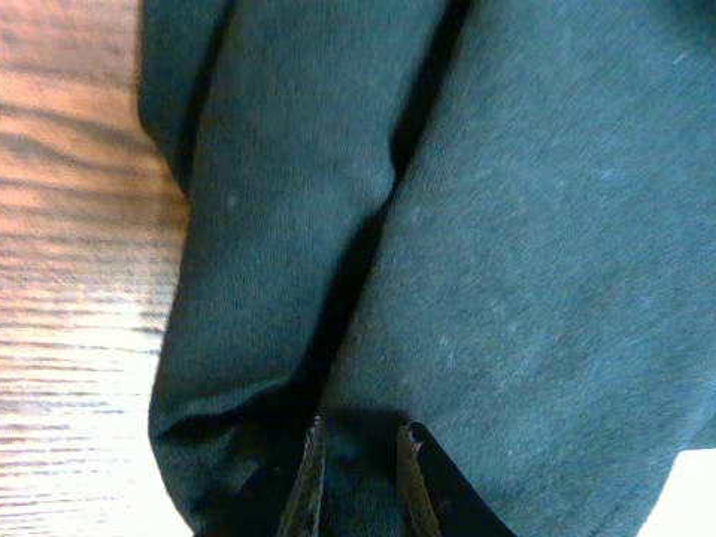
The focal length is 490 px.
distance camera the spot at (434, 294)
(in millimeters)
around 99 millimeters

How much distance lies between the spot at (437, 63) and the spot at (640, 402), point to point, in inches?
around 3.6 inches

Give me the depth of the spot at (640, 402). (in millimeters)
around 114 millimeters

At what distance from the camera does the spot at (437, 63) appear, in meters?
around 0.102 meters

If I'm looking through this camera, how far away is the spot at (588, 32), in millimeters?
around 98 millimeters

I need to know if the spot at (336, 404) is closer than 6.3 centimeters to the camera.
nope

